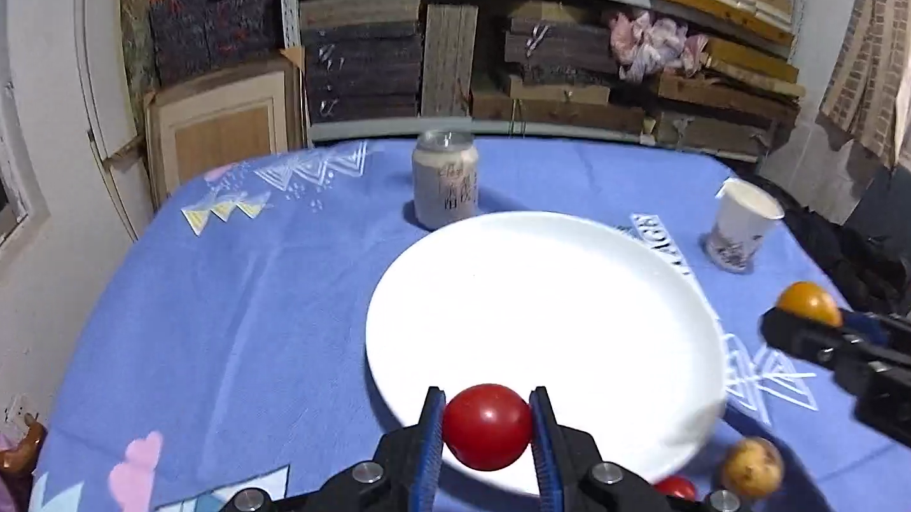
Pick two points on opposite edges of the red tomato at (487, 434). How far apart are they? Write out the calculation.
Actual size ≈ 2.6 cm
Endpoints: (487, 383), (487, 472)
Apparent size = 472 − 383 = 89 px
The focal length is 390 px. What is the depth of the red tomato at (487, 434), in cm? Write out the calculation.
Distance from the camera = focal length × actual size / apparent size = 390 × 2.6 / 89 = 11.4 cm
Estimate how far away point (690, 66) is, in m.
1.006
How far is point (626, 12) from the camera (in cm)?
99.9
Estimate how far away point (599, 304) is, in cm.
31.3
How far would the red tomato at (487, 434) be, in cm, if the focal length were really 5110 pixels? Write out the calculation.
Distance from the camera = focal length × actual size / apparent size = 5110 × 2.6 / 89 = 149.3 cm
